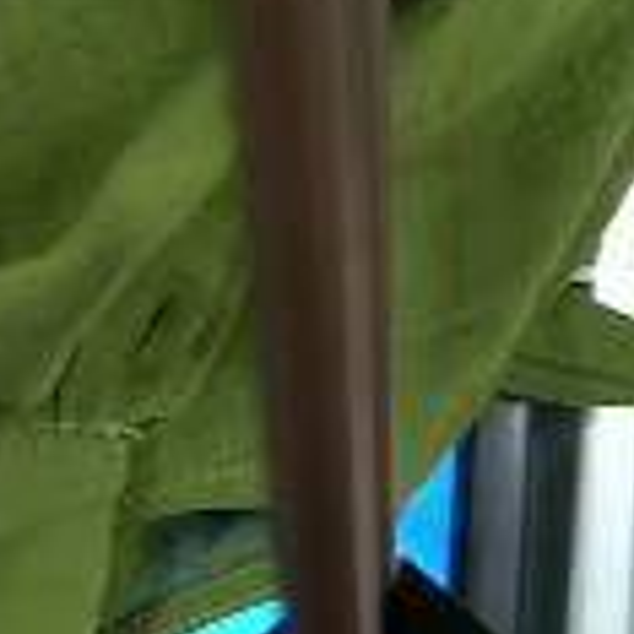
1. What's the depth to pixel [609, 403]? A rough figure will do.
It's roughly 11 inches from the lens.
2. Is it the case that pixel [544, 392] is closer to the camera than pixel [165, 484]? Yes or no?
no
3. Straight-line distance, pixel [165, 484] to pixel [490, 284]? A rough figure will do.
Roughly 3 inches in a straight line.
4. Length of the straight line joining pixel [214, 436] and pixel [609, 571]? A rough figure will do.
Estimated: 5 inches.
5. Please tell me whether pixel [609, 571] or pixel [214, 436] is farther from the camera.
That would be pixel [609, 571].
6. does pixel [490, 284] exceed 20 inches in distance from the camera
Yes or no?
no
